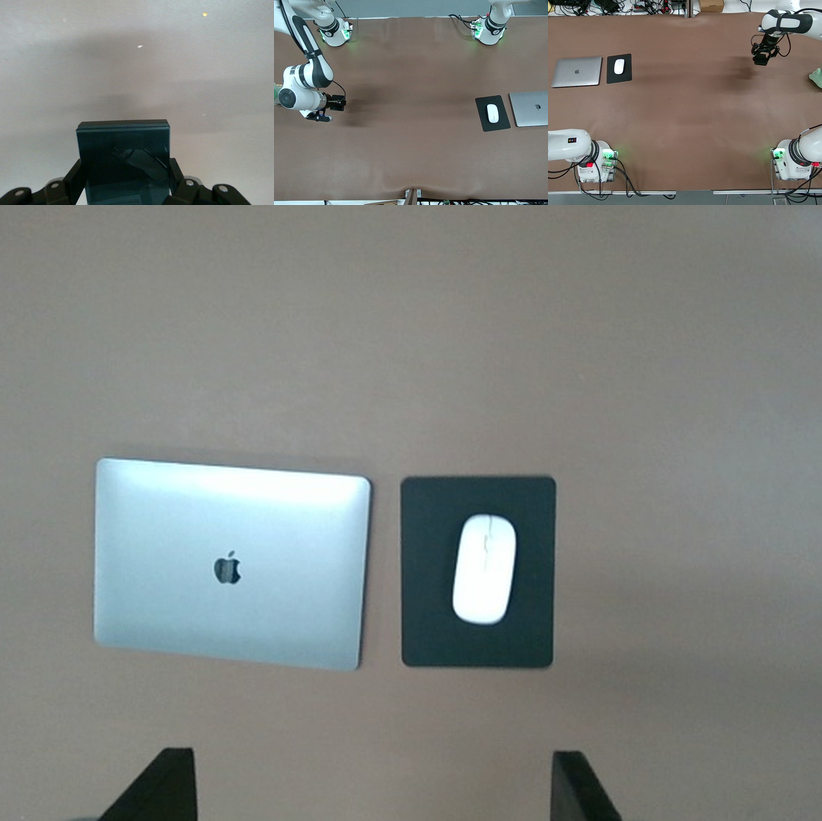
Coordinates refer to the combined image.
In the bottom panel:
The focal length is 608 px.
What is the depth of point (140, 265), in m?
0.64
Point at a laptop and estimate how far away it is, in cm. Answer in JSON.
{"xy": [172, 563], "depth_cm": 66.6}
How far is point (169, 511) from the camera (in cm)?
66.0
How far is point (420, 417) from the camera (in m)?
0.64
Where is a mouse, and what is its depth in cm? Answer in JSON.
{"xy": [482, 569], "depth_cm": 63.0}
